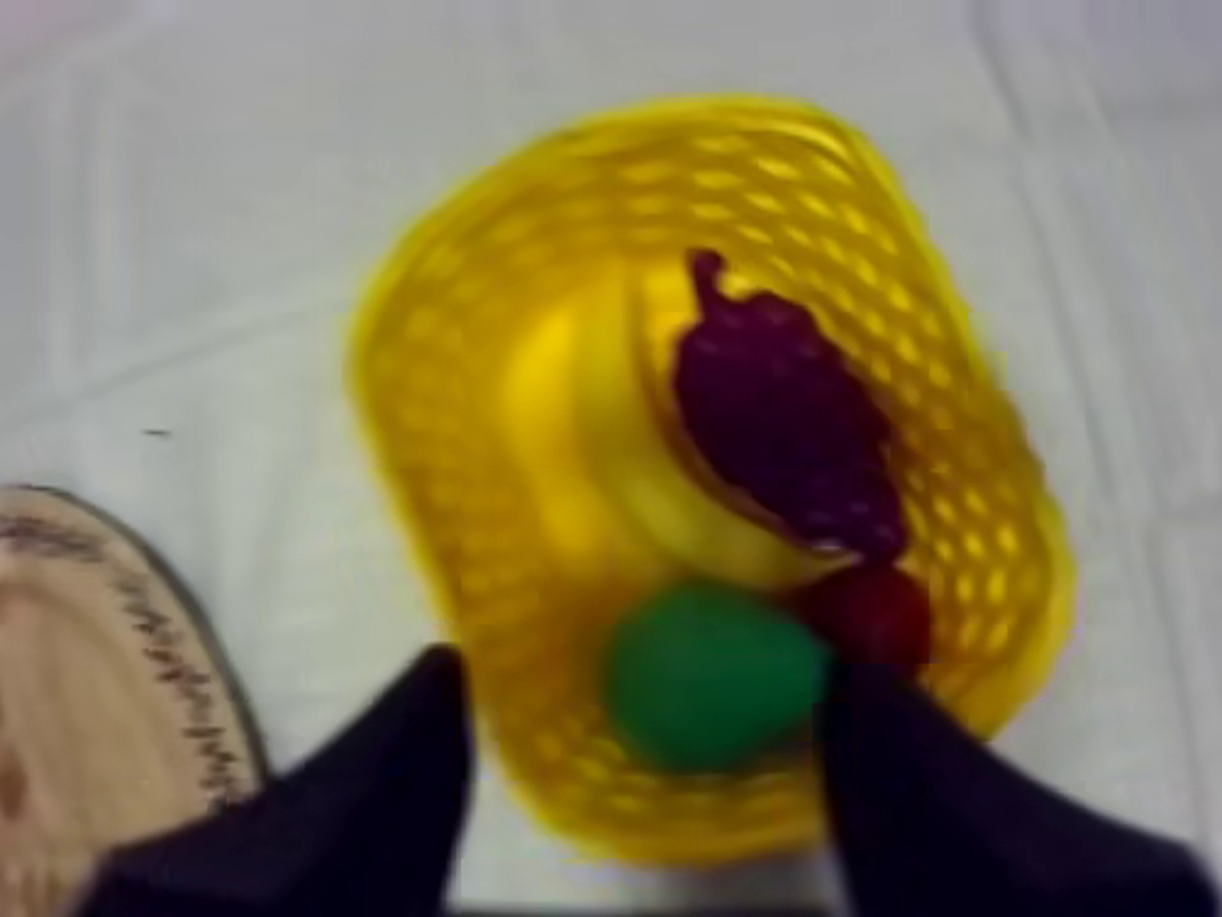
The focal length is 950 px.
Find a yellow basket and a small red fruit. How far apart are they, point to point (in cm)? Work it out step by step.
Yellow basket: pixel (737, 176), depth ~ 30.1 cm
Small red fruit: pixel (864, 606), depth ~ 31.7 cm
Gap across the image ~ 14.9 cm
Depth gap = 31.7 - 30.1 = 1.6 cm
Straight-line distance = sqrt(gap across the image**2 + depth gap**2) = sqrt(14.9**2 + 1.6**2) = 15.0 cm
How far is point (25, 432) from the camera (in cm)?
38.9
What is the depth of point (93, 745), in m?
0.366
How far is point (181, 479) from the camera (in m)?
0.382
